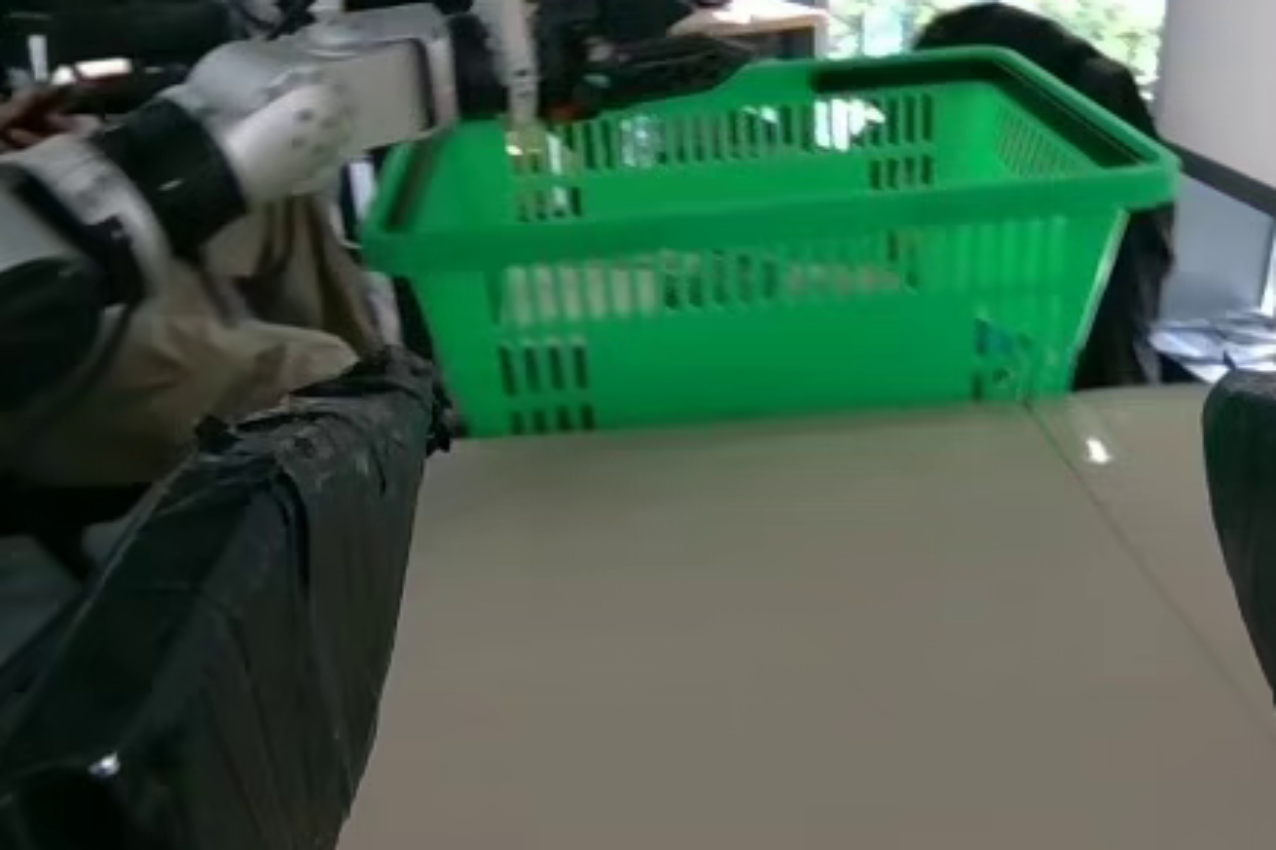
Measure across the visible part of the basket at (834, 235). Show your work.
Actual size ≈ 36.6 cm
Endpoints: (373, 267), (1125, 216)
Size in pixels = √((1125 - 373)² + (267 - 216)²) = 754 px
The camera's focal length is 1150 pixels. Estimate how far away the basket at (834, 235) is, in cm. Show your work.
Depth = focal length × actual size / size in pixels = 1150 × 36.6 / 754 = 55.8 cm
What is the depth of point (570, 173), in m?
0.80
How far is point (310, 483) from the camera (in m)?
0.07
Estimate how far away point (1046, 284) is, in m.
0.59
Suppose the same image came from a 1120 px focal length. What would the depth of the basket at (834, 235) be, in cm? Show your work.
Depth = focal length × actual size / size in pixels = 1120 × 36.6 / 754 = 54.4 cm
